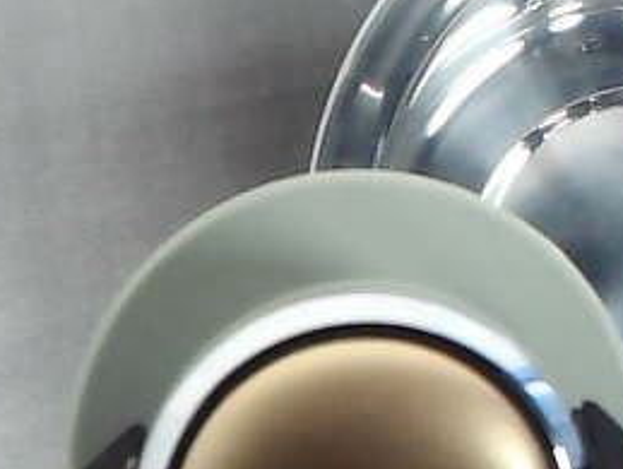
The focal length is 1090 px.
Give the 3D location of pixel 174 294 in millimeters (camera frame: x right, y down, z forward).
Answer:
(-15, 7, 124)

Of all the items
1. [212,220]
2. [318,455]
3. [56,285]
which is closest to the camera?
[318,455]

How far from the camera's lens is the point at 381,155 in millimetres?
320

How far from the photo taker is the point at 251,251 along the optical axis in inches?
4.79

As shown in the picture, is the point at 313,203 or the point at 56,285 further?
the point at 56,285

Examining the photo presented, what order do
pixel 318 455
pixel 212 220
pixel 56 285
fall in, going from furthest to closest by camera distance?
pixel 56 285, pixel 212 220, pixel 318 455

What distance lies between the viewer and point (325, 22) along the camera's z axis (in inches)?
17.25

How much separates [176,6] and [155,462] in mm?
356

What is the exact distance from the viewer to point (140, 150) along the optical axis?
17.08 inches

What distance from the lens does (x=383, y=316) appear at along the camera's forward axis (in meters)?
0.106

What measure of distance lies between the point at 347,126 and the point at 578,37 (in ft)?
0.357

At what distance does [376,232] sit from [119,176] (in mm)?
323

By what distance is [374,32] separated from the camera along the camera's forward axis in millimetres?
310

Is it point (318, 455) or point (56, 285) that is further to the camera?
point (56, 285)

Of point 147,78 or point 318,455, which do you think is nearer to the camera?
point 318,455

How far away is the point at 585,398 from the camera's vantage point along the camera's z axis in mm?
127

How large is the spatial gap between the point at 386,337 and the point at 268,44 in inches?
13.55

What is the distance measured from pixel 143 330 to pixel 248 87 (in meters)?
0.318

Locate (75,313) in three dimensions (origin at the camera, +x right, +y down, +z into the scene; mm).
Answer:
(-90, 30, 426)

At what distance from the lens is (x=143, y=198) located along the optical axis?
16.97 inches

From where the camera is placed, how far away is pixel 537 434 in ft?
0.345

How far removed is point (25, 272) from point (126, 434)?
32.1cm

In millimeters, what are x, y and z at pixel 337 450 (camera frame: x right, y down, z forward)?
(3, 20, 104)
